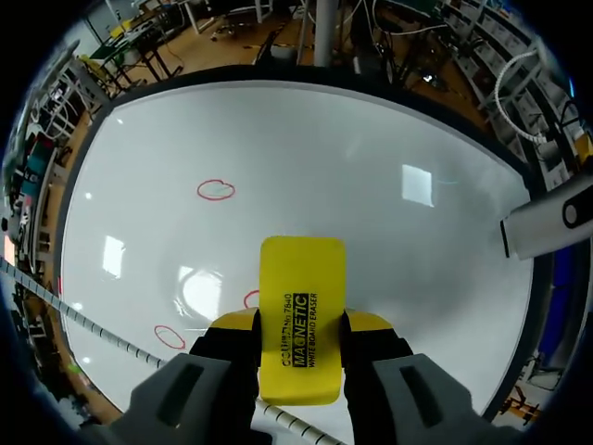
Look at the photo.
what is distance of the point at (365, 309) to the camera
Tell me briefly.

Looks like 14.7 centimeters.

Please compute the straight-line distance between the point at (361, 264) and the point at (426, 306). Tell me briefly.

Around 8.2 centimeters, point to point.

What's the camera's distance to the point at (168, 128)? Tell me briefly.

It's 18.6 centimeters away.

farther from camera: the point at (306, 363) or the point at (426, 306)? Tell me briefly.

It would be the point at (426, 306).

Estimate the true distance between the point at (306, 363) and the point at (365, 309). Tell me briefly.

~8.2 centimeters

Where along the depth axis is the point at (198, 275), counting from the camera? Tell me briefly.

It's 15.3 centimeters away.

